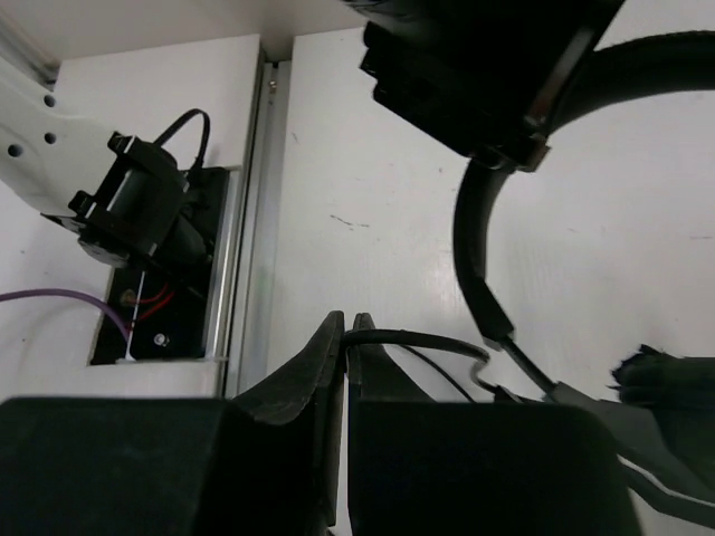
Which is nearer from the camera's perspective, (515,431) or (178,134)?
(515,431)

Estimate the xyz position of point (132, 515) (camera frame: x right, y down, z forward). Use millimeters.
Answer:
(-15, 17, 29)

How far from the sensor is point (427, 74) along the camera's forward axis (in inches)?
5.58

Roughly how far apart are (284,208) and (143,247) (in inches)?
6.07

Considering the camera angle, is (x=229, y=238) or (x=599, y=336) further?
(x=229, y=238)

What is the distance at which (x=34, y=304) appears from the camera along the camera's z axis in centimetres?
43.2

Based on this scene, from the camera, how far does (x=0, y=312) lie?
43.4cm

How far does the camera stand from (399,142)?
44.6 centimetres

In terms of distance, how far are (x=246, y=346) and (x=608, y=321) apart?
0.304 m

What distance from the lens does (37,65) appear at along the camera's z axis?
1.833ft

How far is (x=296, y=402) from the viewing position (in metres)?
0.074

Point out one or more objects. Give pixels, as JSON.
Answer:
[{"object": "cable", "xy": [425, 338]}]

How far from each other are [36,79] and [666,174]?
0.728m

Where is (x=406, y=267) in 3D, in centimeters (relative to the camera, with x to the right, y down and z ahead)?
(3.5, 0.2, 39.3)

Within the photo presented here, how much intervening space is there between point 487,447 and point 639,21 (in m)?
0.580

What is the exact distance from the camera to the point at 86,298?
423mm

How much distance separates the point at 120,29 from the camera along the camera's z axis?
1.720ft

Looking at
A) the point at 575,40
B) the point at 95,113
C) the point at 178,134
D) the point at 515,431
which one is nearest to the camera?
the point at 515,431
